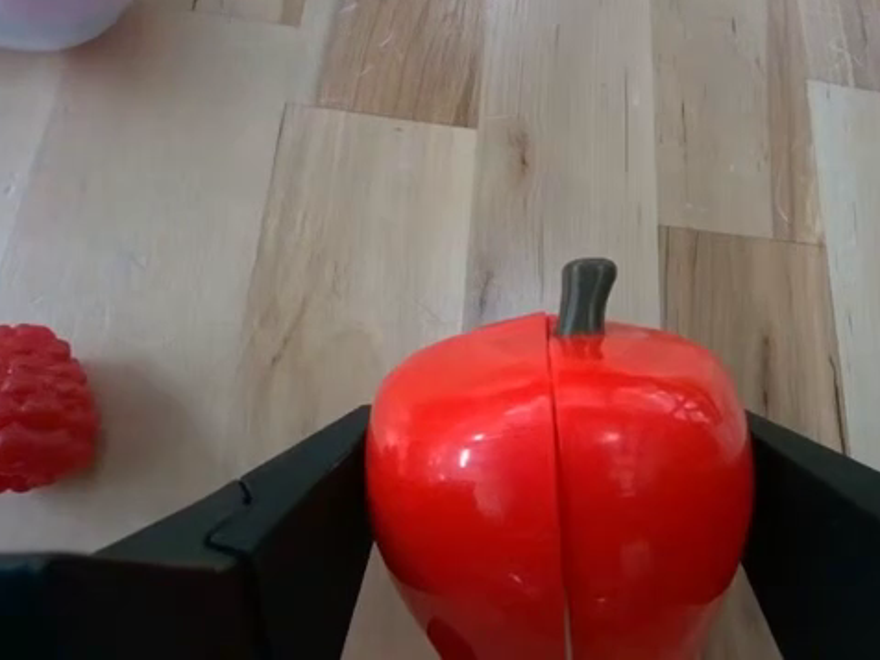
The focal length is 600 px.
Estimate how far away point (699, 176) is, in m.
0.145
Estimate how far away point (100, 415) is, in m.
0.108
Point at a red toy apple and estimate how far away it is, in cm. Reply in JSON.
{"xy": [561, 453], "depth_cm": 6.9}
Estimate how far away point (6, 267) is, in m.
0.112
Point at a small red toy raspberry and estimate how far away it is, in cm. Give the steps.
Location: (6, 420)
Edge pixels: (4, 326), (4, 490)
Apparent size = 490 - 326 = 164 px
Actual size: about 2.6 cm
Distance from the camera = focal length * actual size / apparent size = 600 * 2.6 / 164 = 9.5 cm
